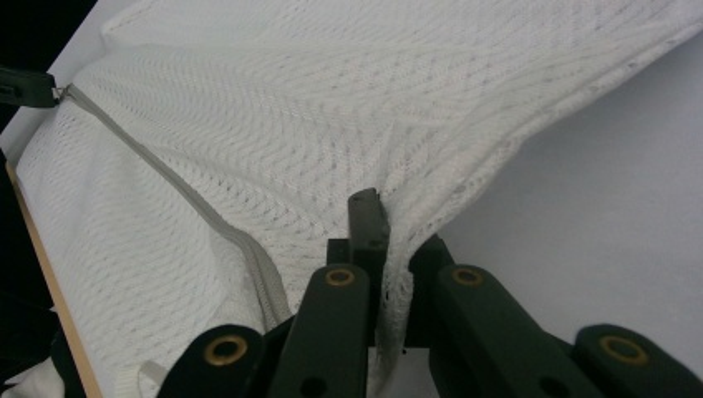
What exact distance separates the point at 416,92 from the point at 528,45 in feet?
0.15

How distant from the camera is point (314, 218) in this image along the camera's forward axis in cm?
15.0

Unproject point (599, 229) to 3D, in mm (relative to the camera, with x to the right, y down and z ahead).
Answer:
(80, 10, 116)

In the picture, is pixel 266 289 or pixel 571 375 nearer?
pixel 571 375

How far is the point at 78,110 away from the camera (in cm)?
29.7

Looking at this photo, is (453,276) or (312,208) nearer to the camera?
(453,276)

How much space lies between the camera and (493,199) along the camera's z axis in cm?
13.5

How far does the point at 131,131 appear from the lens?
24.6 centimetres

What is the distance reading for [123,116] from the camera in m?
0.26

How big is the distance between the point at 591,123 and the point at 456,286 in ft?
0.33

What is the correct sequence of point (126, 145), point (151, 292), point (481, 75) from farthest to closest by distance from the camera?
point (126, 145) → point (151, 292) → point (481, 75)

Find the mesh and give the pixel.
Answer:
(332, 100)

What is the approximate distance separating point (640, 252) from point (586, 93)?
0.175 feet

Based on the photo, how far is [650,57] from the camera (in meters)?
0.10

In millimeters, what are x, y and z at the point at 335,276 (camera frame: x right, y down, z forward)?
(-3, 16, 74)

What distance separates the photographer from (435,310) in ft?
0.25

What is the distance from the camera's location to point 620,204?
0.378 ft

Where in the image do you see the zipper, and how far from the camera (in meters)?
[168,174], 0.210 meters

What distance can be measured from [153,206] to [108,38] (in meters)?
0.22
